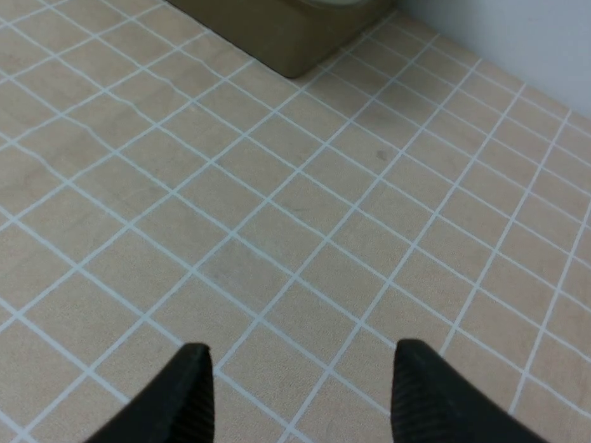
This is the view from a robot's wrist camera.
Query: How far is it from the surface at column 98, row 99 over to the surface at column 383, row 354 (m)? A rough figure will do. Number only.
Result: 0.26
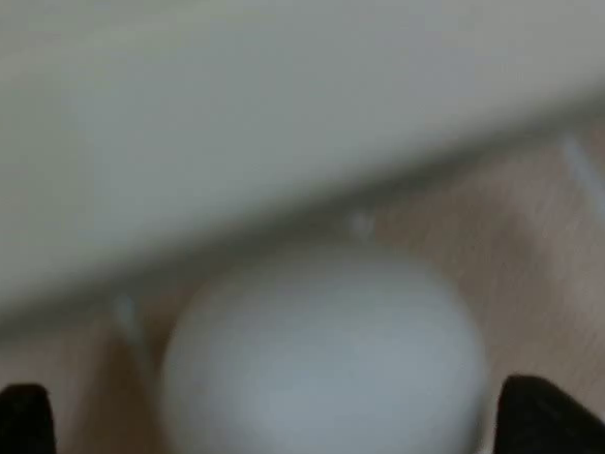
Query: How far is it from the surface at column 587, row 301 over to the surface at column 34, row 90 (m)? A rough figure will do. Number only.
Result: 0.12
